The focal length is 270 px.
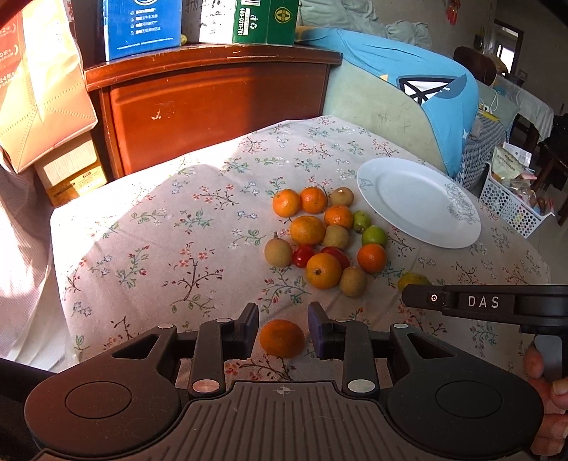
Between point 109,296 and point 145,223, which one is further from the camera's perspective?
point 145,223

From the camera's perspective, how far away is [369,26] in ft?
2.373

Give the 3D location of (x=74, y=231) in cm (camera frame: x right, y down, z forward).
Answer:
(-25.3, -1.6, 24.4)

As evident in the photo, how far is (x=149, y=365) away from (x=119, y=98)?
35.7 centimetres

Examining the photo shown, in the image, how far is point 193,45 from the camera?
0.335 m

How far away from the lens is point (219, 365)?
0.233 ft

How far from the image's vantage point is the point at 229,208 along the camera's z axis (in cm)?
30.4

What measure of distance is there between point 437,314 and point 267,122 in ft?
1.440

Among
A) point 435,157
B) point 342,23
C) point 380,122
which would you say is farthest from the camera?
point 342,23

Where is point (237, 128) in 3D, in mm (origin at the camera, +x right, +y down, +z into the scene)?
(-85, -209, 439)

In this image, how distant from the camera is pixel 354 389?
0.194 ft

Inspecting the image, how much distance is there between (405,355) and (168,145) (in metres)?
0.413

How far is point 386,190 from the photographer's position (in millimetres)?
359

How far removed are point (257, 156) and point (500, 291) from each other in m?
0.375

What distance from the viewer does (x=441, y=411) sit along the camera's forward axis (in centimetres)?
4.5

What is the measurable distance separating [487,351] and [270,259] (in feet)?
0.796

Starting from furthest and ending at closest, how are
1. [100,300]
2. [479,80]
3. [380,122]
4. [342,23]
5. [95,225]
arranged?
[479,80] > [342,23] > [380,122] > [95,225] > [100,300]

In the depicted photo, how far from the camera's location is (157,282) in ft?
0.716

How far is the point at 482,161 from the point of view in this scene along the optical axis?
0.808 m

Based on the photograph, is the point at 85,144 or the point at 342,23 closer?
the point at 85,144

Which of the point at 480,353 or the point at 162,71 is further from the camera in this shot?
the point at 162,71

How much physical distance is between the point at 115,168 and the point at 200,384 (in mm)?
400

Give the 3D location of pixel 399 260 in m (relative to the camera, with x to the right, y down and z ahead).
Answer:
(0.126, 0.018, 0.272)
